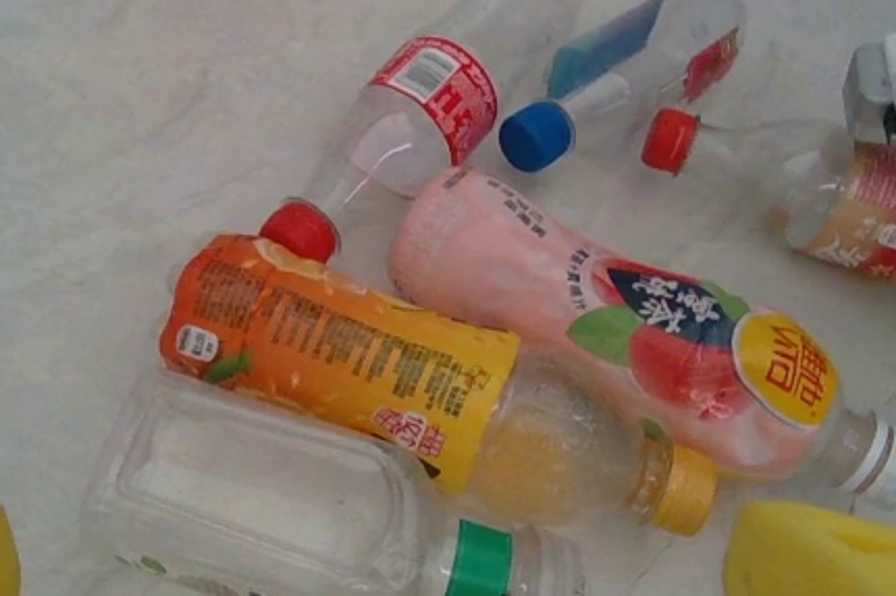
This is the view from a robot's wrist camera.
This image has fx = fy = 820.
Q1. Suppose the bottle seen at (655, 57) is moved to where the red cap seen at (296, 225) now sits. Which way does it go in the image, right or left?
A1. left

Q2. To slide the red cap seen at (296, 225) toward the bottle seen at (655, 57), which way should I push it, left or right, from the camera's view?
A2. right

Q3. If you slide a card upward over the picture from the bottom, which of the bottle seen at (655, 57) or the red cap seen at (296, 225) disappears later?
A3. the bottle

